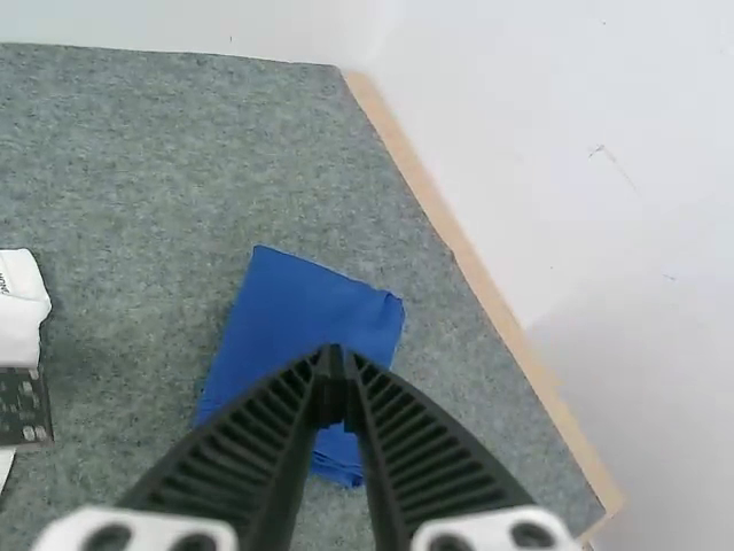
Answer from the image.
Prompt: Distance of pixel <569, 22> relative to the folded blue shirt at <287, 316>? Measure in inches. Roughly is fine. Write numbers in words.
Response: Fourteen inches.

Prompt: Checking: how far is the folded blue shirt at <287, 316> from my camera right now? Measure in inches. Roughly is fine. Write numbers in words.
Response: Sixteen inches.

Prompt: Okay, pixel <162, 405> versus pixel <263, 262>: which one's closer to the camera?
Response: Pixel <162, 405>.

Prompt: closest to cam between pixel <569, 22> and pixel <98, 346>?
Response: Pixel <98, 346>.

